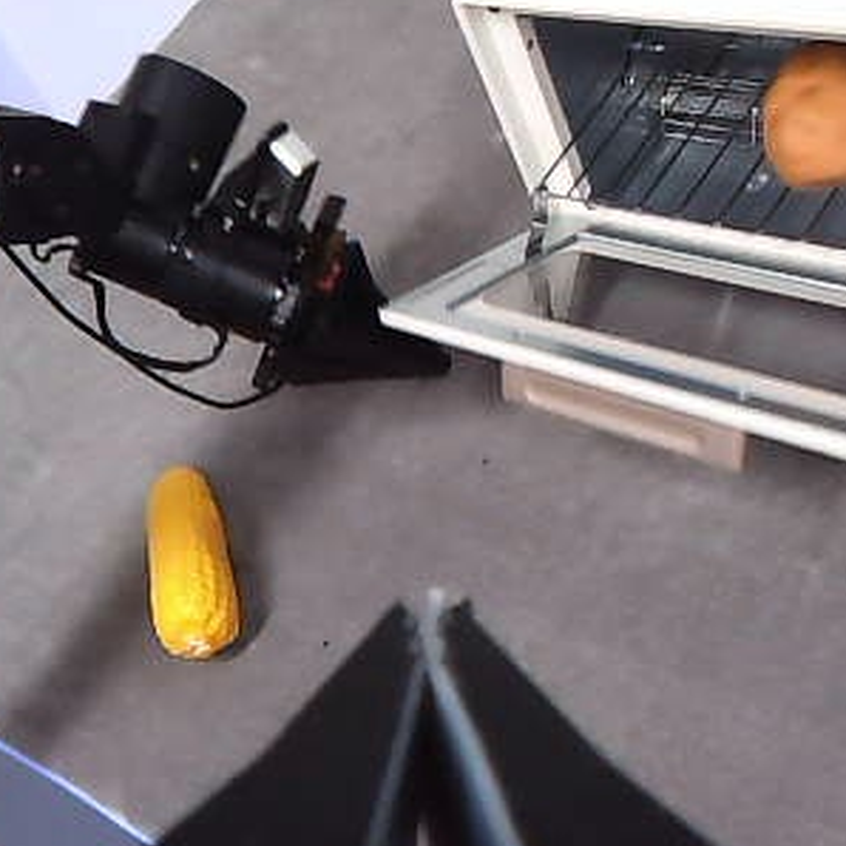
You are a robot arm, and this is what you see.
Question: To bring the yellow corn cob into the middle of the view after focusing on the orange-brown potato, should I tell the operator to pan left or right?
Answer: left

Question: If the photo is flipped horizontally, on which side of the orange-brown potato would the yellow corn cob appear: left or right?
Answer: right

